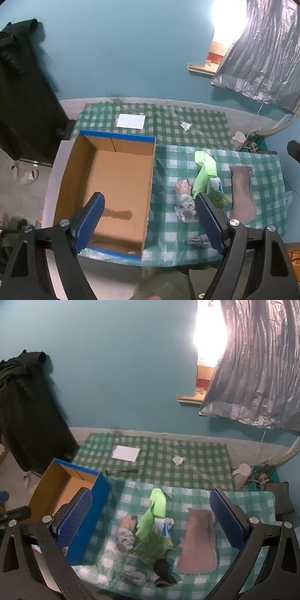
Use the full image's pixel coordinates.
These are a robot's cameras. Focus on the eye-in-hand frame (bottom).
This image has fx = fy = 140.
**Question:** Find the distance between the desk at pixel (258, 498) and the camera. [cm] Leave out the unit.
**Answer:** 39.4

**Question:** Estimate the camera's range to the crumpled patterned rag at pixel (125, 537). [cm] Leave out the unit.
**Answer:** 33.8

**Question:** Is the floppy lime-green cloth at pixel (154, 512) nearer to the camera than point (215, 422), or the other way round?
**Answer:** floppy lime-green cloth at pixel (154, 512)

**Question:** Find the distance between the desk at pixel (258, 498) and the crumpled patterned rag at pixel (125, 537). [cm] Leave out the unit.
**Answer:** 47.8

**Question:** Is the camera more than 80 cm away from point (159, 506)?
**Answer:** Nope

